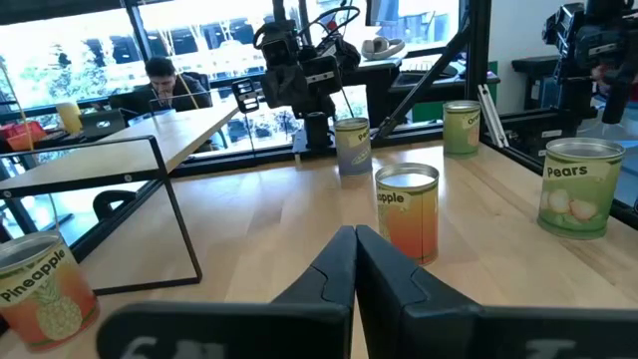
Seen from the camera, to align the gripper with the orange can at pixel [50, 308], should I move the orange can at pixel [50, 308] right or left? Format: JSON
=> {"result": "right"}
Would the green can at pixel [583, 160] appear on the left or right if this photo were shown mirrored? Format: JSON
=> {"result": "left"}
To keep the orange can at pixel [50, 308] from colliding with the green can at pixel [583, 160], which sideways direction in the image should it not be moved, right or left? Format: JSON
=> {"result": "right"}
